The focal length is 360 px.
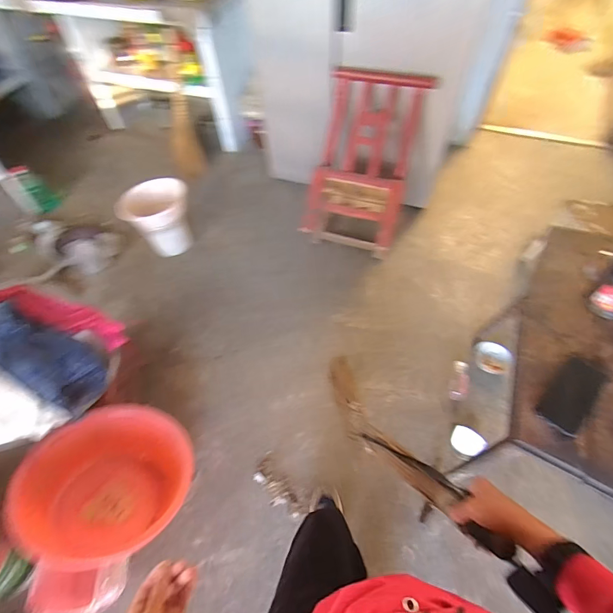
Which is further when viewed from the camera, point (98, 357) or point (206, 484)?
point (206, 484)

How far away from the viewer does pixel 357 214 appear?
5.549ft

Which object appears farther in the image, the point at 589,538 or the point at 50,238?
the point at 50,238

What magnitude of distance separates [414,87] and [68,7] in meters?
1.879

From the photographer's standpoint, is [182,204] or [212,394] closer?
[212,394]

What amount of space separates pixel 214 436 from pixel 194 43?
1.908m

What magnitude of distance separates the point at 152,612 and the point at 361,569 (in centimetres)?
45.2

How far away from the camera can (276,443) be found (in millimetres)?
1292

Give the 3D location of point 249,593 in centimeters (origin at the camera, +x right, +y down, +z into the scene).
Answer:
(-17.3, 85.8, 108.9)

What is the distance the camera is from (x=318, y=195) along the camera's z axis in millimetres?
1719

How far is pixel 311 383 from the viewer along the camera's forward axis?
146.6cm

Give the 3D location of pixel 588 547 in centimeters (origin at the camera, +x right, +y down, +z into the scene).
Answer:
(84.6, 72.3, 111.4)

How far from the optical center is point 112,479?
1.128 m

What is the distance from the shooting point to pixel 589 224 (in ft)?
4.711

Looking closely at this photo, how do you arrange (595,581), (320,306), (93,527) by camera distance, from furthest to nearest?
1. (320,306)
2. (93,527)
3. (595,581)

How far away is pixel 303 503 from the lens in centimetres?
119.8

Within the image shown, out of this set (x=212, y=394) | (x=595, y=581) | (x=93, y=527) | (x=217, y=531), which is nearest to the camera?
(x=595, y=581)

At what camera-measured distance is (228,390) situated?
146.5 cm

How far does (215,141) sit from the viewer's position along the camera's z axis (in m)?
2.137

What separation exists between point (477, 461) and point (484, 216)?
1355 mm

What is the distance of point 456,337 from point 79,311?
1.399 metres

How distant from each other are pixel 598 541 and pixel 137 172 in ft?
8.112

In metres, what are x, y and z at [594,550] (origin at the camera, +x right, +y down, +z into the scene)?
(0.854, 0.723, 1.102)
